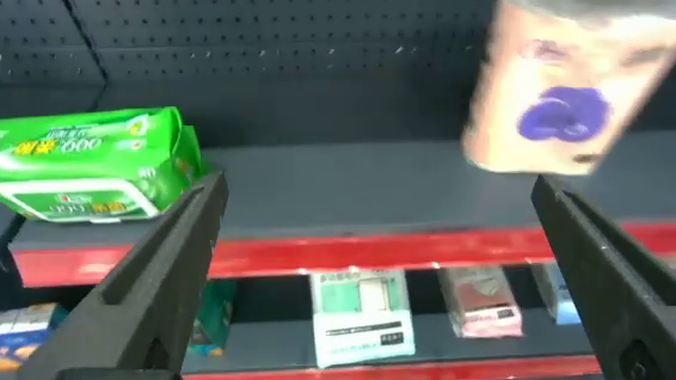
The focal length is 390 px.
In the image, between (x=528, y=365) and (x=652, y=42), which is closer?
(x=652, y=42)

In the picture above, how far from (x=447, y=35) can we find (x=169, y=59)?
1.344 feet

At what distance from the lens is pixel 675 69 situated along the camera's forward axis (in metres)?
0.580

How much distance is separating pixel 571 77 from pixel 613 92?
4.3 centimetres

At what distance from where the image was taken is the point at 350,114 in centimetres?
52.9

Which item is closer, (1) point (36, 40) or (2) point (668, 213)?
(2) point (668, 213)

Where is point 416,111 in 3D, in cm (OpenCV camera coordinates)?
(10.4, -10.4, 52.6)

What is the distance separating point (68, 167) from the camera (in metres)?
0.341

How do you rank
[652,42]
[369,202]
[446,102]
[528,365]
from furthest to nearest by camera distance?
[528,365], [446,102], [369,202], [652,42]

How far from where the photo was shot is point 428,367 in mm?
680

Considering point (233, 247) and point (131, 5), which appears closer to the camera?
point (233, 247)

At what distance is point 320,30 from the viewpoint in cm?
56.6

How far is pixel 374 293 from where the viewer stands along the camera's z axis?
70.1 cm

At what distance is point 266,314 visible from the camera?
782mm

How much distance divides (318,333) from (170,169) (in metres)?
0.443

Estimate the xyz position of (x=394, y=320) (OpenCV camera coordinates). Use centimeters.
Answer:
(10.0, 23.3, 68.8)

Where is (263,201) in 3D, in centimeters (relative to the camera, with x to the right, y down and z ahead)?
(-8.0, 1.3, 42.5)

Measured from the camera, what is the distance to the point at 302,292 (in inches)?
31.87

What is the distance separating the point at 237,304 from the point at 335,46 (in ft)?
1.749

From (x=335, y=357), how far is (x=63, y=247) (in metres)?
0.446

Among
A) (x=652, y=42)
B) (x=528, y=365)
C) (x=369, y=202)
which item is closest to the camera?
(x=652, y=42)

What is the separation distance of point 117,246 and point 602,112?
19.29 inches

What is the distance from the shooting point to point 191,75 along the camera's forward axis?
23.96 inches
